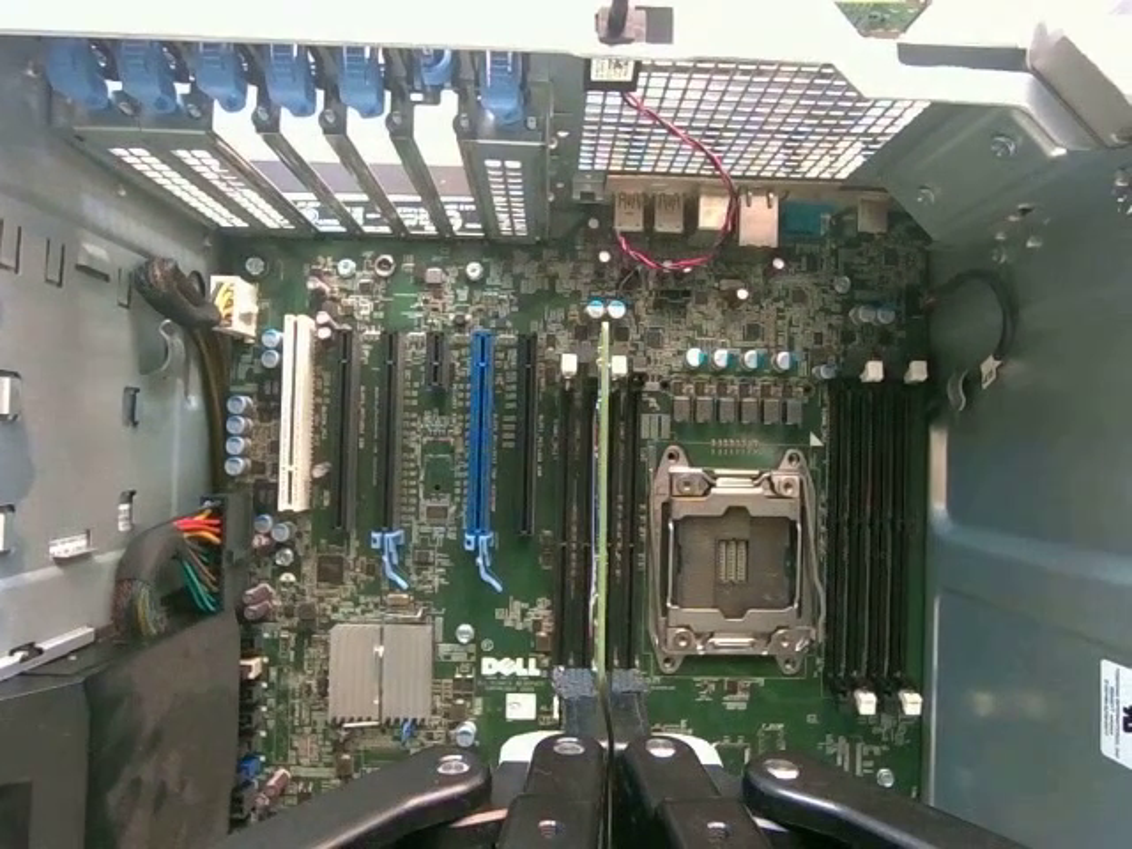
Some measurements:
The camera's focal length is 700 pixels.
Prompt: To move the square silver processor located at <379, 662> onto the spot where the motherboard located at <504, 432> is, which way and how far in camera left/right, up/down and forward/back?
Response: Right 5.5 cm, then up 10.2 cm, then forward 0.9 cm.

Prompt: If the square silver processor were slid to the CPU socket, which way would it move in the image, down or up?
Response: Up.

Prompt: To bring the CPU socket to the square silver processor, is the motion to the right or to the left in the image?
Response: Left.

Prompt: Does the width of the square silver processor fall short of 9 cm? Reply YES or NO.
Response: YES.

